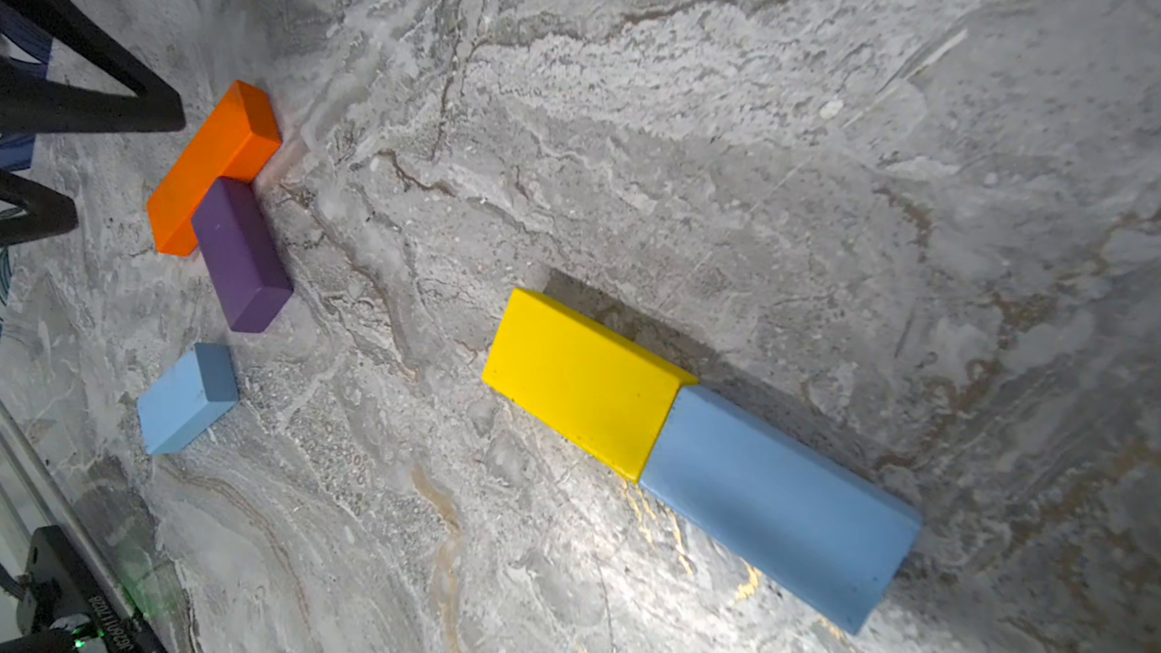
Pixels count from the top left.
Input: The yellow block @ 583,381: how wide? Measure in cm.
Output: 3.2 cm
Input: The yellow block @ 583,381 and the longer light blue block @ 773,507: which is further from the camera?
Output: the yellow block
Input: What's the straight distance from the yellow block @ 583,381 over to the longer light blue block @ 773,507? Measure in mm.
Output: 59 mm
